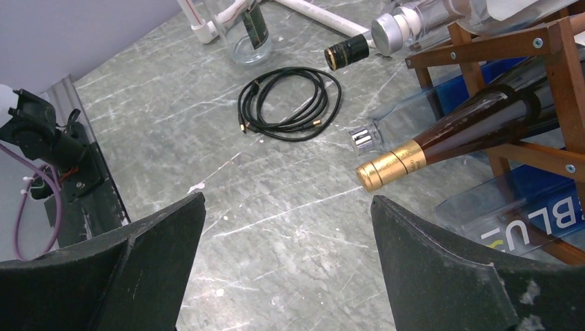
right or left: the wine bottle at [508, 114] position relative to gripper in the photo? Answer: right
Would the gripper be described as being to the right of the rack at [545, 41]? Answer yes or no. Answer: no
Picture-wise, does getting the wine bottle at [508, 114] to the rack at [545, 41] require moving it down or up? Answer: up
